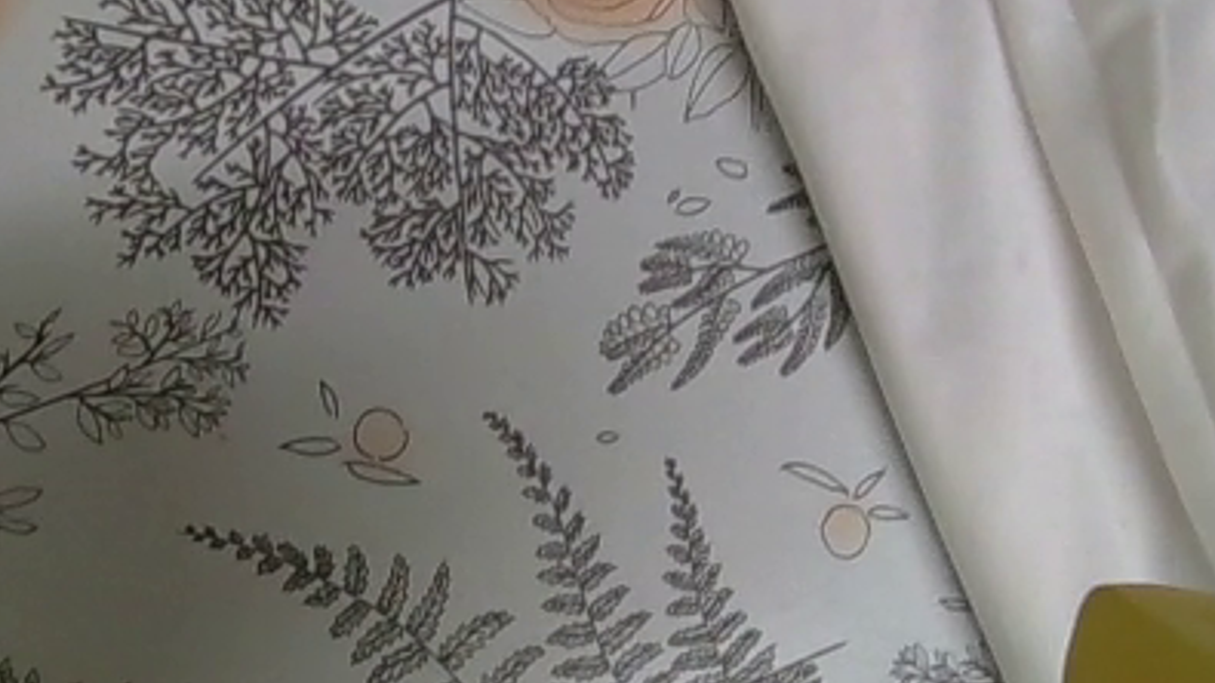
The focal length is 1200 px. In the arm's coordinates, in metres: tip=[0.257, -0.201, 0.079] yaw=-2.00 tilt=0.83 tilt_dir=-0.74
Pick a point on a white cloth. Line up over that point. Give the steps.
White cloth: at (1096, 115)
Going straight down, the gripper lands at: (307, 641)
Error right in the image: about 0.143 m
Error up in the image: about 0.089 m
Image right, in the arm's axes = (cos(yaw), sin(yaw)) = (cos(-2.00), sin(-2.00)) = (-0.416, -0.909)
Image up, in the arm's axes = (-sin(yaw), cos(yaw)) = (0.909, -0.416)
Move = error right * image right + error up * image up = 0.143 * (-0.416, -0.909) + 0.089 * (0.909, -0.416) = (0.021, -0.167) m
New position = tip + move = (0.257, -0.201) + (0.021, -0.167) = (0.278, -0.368) m
Length of the move = sqrt(0.021^2 + (-0.167)^2) = 0.168 m
Lined up to begin with (within 0.02 m)? 0.168 >= 0.02, so no
